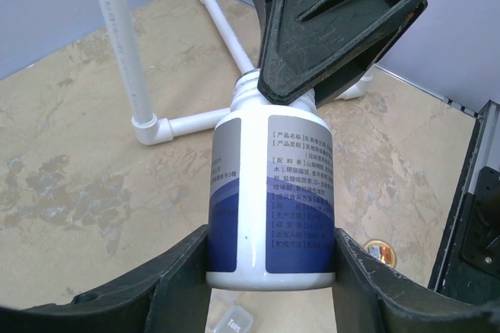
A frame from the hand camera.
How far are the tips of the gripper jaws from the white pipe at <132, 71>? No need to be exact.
Distance is 32 cm.
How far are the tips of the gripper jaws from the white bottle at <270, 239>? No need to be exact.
Distance is 4 cm.
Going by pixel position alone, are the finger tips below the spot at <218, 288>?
No.
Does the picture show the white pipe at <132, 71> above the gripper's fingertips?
Yes.
